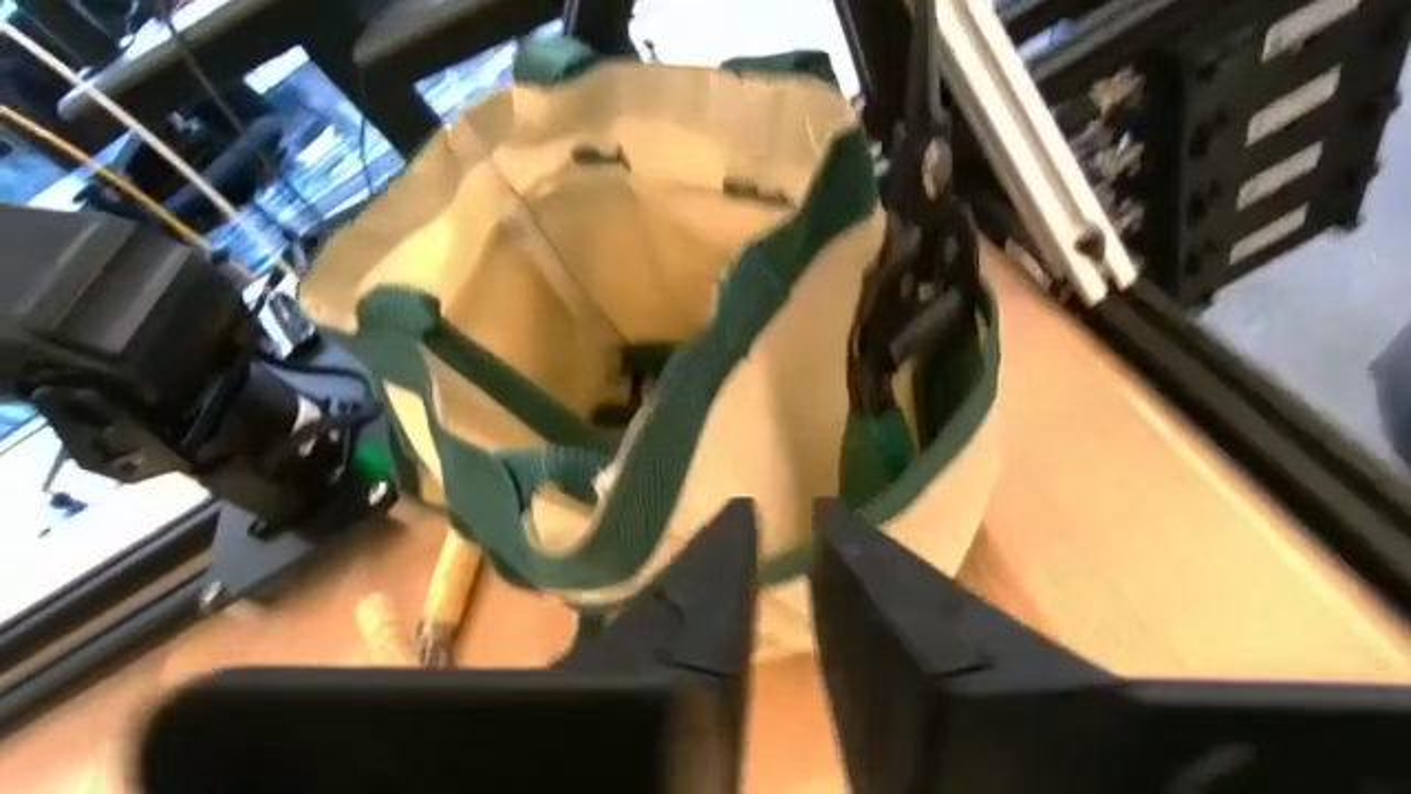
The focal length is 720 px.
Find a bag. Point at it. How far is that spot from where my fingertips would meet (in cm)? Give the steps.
Where the fingertips would meet: pixel (778, 529), depth ≈ 11.0 cm
Bag: pixel (585, 290), depth ≈ 30.3 cm
Ahead = object depth - fingertip depth = 30.3 - 11.0 = 19.3 cm
Right of the fingertips ≈ -6.4 cm
Down from the fingertips ≈ -6.8 cm
Distance = √(ahead² + right² + down²) = √(19.3² + (-6.4)² + (-6.8)²) = 21.4 cm
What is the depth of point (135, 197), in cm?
170.5
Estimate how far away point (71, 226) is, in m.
0.285
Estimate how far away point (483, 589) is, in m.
0.316
